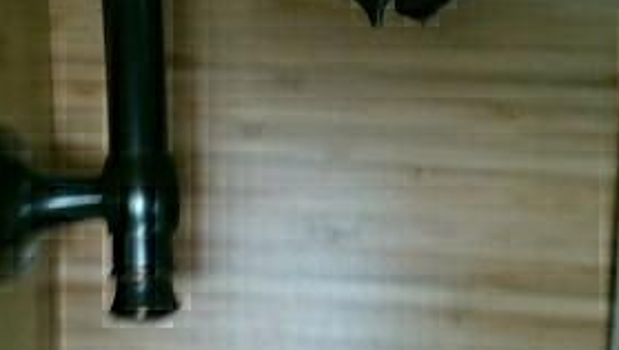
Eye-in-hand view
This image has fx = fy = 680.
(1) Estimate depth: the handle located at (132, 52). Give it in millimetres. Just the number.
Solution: 239
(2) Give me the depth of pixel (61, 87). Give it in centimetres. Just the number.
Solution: 29.9
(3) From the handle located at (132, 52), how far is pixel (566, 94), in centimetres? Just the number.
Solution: 18.5
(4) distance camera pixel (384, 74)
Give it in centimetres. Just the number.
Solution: 30.2
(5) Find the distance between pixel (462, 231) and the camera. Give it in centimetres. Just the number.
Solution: 29.9
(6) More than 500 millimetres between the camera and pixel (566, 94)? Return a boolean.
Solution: false
